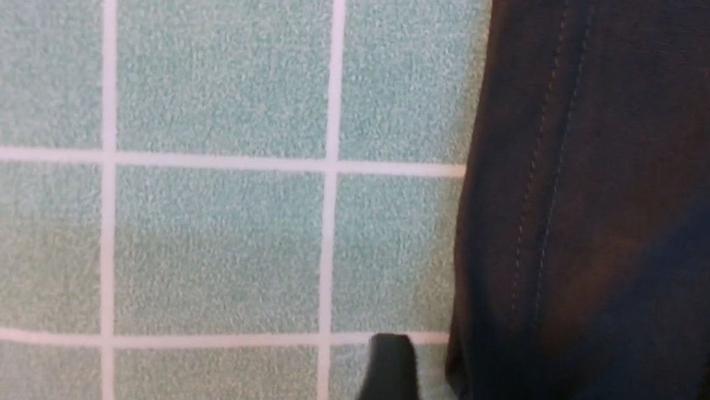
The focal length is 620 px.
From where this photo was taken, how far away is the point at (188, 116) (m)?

Around 0.134 m.

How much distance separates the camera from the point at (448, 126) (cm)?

Roughly 14.2 cm from the viewpoint.

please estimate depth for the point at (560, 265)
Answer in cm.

Looks like 14.7 cm.

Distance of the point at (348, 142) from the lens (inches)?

I'd say 5.5 in.

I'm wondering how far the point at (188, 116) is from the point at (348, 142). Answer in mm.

I get 35 mm.

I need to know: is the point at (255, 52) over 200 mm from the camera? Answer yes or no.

no

